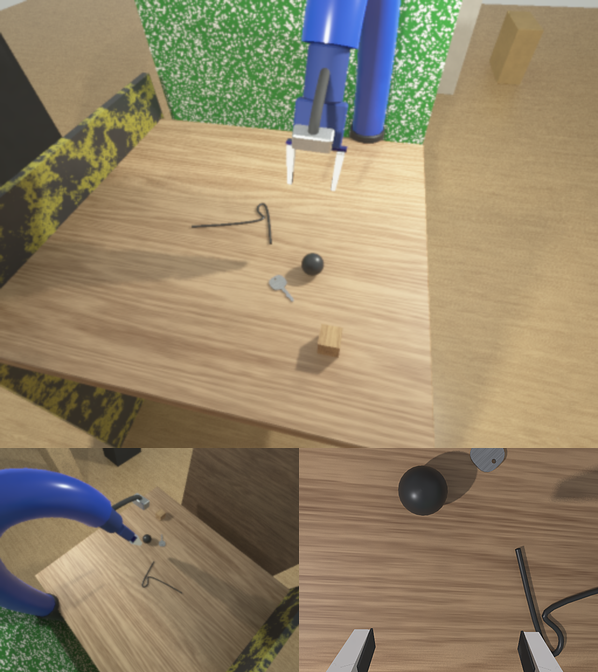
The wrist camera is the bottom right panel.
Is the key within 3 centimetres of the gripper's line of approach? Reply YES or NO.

NO

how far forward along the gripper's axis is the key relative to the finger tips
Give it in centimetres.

The approach-axis offset between the TCP and the key is 16 centimetres.

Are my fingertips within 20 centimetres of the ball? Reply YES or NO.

YES

